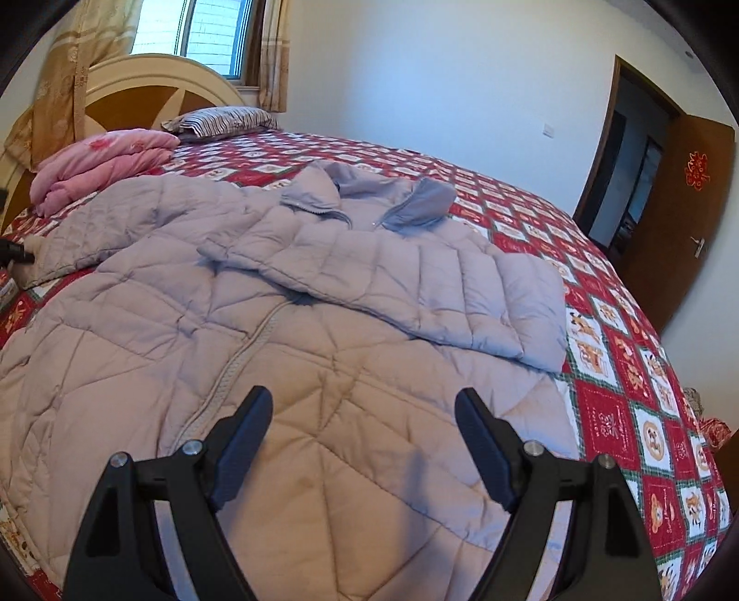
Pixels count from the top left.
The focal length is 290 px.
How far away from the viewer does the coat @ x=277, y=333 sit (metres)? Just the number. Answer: 0.177
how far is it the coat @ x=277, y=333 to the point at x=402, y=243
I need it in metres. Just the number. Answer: 0.171
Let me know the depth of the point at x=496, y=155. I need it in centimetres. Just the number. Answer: 159.9
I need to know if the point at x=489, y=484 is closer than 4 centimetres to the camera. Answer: No
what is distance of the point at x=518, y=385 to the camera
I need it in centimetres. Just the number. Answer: 17.9
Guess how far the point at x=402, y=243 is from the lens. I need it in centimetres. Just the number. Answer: 28.8
